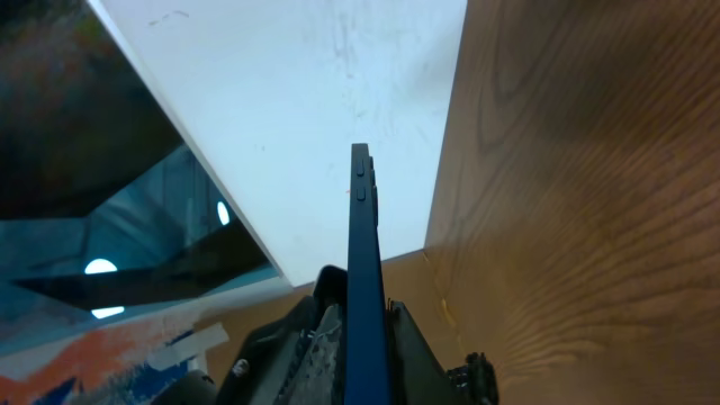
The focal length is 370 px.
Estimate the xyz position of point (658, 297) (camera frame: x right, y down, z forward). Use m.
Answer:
(0.216, 0.069, 0.259)

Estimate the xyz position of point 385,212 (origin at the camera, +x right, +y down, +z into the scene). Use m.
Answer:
(0.056, 0.022, 0.722)

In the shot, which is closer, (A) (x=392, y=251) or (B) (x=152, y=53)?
(B) (x=152, y=53)

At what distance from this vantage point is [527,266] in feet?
1.418

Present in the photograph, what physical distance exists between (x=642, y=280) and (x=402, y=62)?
32.2 centimetres

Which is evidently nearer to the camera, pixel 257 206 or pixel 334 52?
pixel 334 52

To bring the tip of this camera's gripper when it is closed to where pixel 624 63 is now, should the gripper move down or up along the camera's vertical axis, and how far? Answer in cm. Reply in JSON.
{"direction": "up", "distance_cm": 12.3}

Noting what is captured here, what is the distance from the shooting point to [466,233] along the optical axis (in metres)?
0.606

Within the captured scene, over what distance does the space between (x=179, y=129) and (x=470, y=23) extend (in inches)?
14.15

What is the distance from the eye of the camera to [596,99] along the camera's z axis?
26.3cm

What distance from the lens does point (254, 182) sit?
550 millimetres

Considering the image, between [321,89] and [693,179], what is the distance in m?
0.350

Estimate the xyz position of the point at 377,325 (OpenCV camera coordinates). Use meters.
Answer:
(0.004, 0.027, 0.078)

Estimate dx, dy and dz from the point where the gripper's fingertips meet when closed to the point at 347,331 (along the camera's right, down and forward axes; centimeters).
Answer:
(-0.2, -0.6, -1.4)

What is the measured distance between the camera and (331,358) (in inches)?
2.67

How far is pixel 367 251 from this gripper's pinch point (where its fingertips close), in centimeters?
2.2

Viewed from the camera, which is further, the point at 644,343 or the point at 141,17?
the point at 141,17

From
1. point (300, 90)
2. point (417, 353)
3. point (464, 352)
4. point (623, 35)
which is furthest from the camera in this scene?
point (464, 352)

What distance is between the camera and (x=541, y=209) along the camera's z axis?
1.213 feet

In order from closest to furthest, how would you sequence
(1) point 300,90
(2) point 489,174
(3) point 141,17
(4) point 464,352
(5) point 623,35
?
(5) point 623,35 < (3) point 141,17 < (1) point 300,90 < (2) point 489,174 < (4) point 464,352

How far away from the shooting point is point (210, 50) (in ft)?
1.191

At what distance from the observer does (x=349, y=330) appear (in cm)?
7.8

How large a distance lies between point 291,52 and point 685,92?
12.92 inches

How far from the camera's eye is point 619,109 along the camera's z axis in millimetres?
246

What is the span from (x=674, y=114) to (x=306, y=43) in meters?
0.317

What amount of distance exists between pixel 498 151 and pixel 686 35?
0.230 meters

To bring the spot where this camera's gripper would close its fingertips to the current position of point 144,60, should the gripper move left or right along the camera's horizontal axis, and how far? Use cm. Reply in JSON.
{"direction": "left", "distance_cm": 20.8}
